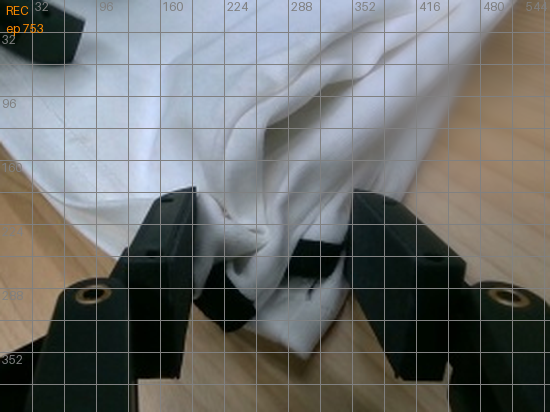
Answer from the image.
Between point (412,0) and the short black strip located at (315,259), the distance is 8.0 cm.
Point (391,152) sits 10.7 cm from the camera.
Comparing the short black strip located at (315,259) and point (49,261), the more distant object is point (49,261).
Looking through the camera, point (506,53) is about 15.0 cm away.
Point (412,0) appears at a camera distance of 12.0 cm.
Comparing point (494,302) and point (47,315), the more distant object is point (47,315).
